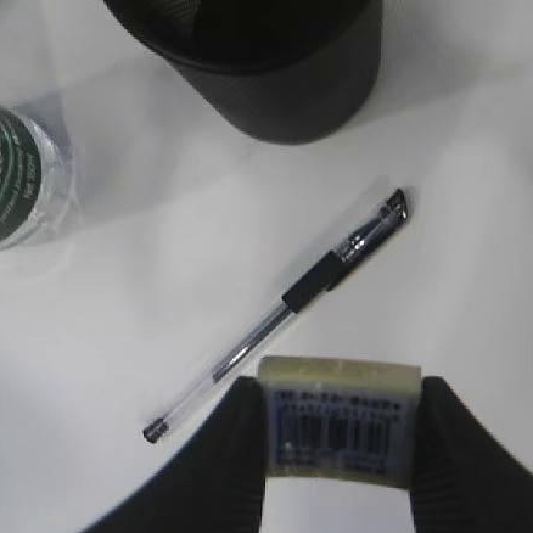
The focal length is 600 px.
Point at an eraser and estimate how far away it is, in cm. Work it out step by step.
Location: (338, 415)
Opposite edges: (329, 478), (341, 359)
Span in the image = sqrt((341 - 329)**2 + (478 - 359)**2) = 120 px
Real span ~ 2.3 cm
Distance from the camera = focal length * real span / span in the image = 600 * 2.3 / 120 = 11.5 cm
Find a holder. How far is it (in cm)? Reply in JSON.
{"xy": [267, 67], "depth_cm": 15.9}
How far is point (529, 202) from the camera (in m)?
0.254
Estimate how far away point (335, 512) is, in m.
0.260
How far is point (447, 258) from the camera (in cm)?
25.7
